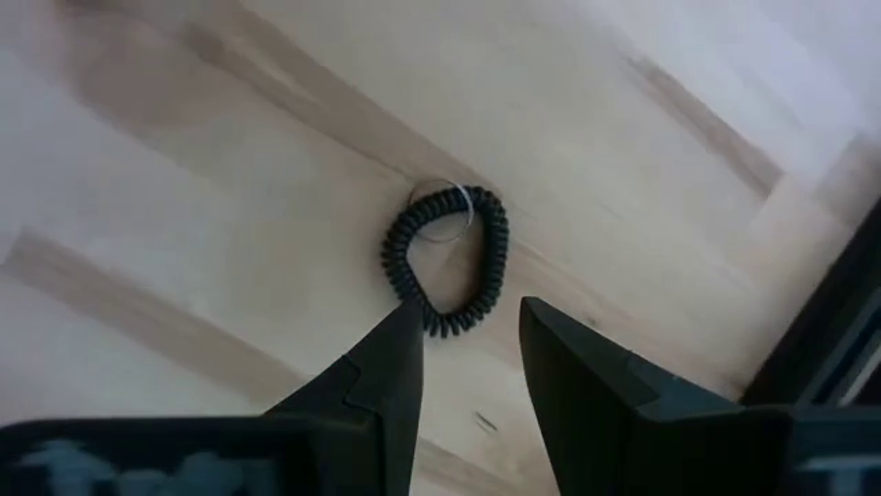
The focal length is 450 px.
From the viewpoint of this photo, the black spring keychain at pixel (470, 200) is seventeen centimetres away.
Going by the hand-eye camera, the hand must shift toward the black spring keychain up.
